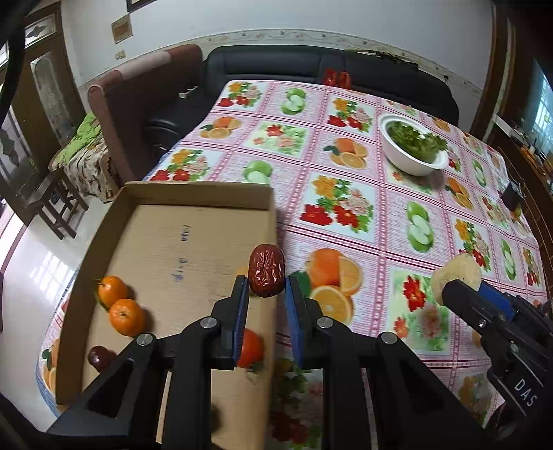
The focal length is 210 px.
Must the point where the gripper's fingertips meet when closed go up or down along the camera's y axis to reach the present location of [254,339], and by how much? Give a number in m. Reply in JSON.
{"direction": "down", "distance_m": 0.052}

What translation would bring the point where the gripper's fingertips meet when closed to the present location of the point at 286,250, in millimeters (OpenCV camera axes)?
(22, -9, 102)

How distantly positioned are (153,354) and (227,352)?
2.8cm

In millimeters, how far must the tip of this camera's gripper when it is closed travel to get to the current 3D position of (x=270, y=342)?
52

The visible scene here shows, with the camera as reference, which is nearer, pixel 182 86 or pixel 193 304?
pixel 193 304

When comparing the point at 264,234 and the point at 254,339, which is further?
the point at 264,234

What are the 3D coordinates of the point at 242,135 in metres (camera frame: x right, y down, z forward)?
(-0.044, -0.168, 0.367)

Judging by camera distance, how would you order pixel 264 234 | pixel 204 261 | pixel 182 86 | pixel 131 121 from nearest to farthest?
pixel 204 261 → pixel 264 234 → pixel 131 121 → pixel 182 86

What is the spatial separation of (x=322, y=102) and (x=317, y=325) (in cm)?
45.1

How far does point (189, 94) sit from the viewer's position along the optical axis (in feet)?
4.003

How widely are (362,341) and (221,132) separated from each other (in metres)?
0.401

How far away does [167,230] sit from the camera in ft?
0.792

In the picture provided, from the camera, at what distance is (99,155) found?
1.132 meters

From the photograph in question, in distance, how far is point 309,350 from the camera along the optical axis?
69mm

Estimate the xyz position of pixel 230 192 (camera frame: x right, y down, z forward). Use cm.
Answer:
(-4.2, -4.0, 24.7)

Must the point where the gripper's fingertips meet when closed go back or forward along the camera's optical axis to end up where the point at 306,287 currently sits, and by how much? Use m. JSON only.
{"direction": "forward", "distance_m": 0.075}

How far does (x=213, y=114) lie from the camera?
0.417 metres

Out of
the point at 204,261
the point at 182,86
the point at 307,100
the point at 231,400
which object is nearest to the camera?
the point at 231,400

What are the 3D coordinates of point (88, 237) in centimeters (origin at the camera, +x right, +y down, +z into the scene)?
(-135.6, 8.1, 121.8)

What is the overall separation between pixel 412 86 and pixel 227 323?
159.4 cm

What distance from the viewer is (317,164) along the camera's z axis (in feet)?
1.045

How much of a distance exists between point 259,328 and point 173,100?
1.531 metres

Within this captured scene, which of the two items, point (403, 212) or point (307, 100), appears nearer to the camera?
point (403, 212)

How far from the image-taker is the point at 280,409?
5.25 inches

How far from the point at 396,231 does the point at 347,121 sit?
0.260 m

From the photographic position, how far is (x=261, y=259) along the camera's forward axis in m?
0.125

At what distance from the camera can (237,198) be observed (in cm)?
25.3
